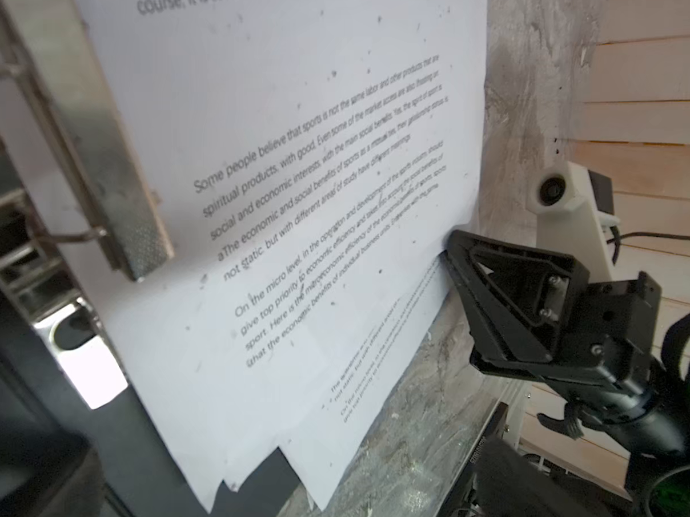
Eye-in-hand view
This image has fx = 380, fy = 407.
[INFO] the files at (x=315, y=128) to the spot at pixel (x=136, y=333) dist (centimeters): 8
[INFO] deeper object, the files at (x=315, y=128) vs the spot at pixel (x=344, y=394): spot at pixel (x=344, y=394)
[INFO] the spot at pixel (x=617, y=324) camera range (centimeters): 23
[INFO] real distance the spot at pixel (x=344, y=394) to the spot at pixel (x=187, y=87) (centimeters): 15
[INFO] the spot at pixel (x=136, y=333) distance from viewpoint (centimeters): 9
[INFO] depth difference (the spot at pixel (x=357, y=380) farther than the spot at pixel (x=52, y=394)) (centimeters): 12
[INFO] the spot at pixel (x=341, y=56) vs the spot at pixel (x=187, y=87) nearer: spot at pixel (x=187, y=87)
